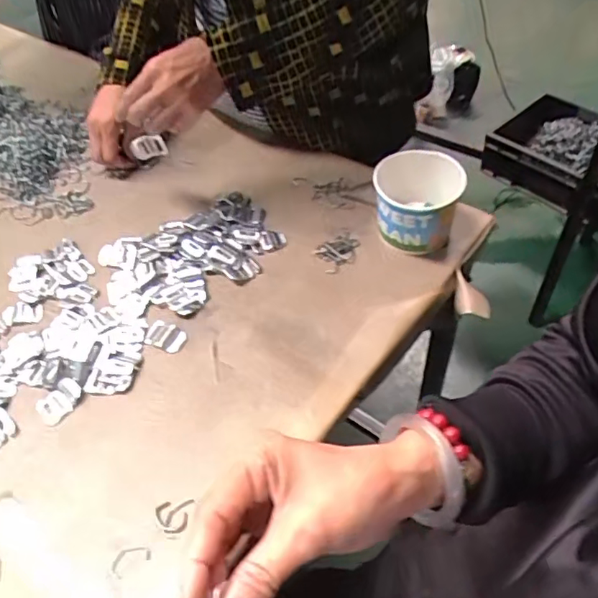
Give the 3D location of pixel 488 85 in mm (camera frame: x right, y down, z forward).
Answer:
(768, -864, 2239)

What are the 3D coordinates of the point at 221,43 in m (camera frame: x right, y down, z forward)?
(-0.080, -0.265, 0.574)

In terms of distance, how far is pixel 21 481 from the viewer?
18.73 inches

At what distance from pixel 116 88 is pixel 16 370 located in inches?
14.69

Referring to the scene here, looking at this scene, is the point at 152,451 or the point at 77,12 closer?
the point at 152,451

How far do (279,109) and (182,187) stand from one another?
0.15m

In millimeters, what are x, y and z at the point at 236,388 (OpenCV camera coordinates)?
(-57, 83, 510)

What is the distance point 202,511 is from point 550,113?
4.647 ft

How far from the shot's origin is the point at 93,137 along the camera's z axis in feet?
2.36

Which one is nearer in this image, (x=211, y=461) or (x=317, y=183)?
(x=211, y=461)

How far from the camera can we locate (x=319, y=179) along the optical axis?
0.69 metres

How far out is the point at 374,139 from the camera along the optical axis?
79.2cm

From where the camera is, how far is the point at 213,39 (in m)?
0.57

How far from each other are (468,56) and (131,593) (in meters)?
2.24

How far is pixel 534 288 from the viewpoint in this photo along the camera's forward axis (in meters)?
1.49

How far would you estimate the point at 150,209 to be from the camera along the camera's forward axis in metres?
0.69

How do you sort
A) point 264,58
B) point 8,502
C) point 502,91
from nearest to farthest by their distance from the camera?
point 8,502
point 264,58
point 502,91

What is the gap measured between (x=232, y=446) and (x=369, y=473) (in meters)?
0.22

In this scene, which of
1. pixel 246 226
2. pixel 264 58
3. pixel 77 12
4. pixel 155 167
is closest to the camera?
pixel 264 58

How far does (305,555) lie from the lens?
25.0 cm

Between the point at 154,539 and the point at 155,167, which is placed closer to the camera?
the point at 154,539

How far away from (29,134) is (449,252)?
2.032 ft

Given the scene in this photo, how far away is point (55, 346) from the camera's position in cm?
55.0
